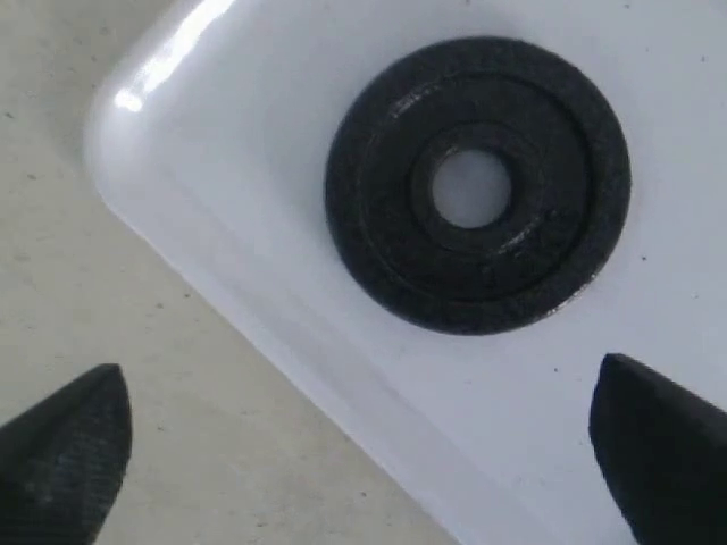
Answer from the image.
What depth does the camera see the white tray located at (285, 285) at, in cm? 18.8 centimetres
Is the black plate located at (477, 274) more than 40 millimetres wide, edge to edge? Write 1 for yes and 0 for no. 1
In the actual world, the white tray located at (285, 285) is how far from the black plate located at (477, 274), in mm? 64 millimetres
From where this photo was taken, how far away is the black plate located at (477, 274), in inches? 6.8 inches
